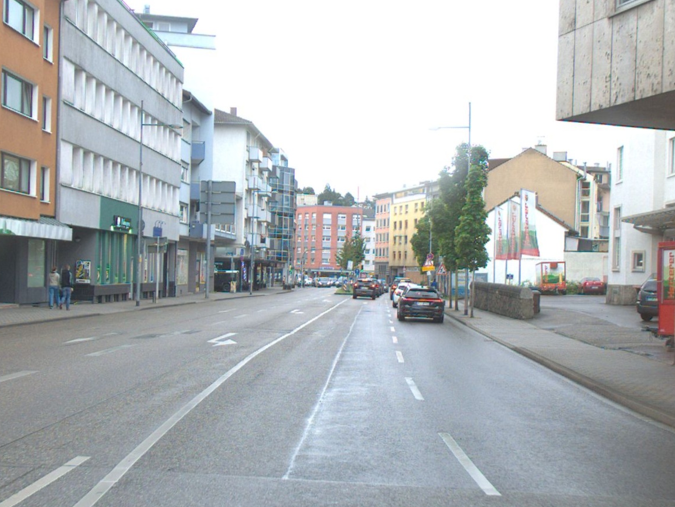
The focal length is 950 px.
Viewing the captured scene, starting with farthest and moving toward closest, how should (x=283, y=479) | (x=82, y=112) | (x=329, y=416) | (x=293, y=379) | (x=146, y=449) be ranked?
1. (x=82, y=112)
2. (x=293, y=379)
3. (x=329, y=416)
4. (x=146, y=449)
5. (x=283, y=479)

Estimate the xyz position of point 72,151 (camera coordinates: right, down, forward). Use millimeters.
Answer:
(-11980, -4376, 42660)

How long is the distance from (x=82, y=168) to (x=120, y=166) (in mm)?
6068

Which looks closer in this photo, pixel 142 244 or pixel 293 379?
pixel 293 379

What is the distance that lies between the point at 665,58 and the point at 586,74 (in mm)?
2143

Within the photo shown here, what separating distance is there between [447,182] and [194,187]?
78.3 feet

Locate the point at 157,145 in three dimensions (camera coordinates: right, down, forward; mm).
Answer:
(-11140, -6361, 58263)

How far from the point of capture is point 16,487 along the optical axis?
6.82 m

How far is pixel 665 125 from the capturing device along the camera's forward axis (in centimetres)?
1898

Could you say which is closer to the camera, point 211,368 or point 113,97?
point 211,368

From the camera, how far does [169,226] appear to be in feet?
199

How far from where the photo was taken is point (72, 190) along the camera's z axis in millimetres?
41526

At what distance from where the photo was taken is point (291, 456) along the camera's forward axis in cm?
862

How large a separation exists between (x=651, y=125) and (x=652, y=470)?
38.4 ft

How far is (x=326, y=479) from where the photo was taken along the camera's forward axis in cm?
764

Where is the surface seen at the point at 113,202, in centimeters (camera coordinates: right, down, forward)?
(-1138, -247, 4787)

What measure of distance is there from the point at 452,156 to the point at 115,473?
44.5 m

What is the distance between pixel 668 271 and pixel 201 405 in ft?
51.1

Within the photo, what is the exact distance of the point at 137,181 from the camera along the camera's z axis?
53.7m

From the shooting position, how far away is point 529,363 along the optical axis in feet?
66.6

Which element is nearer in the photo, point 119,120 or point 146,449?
point 146,449

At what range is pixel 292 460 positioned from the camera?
8422mm

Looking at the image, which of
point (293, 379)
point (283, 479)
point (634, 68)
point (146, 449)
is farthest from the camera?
point (634, 68)
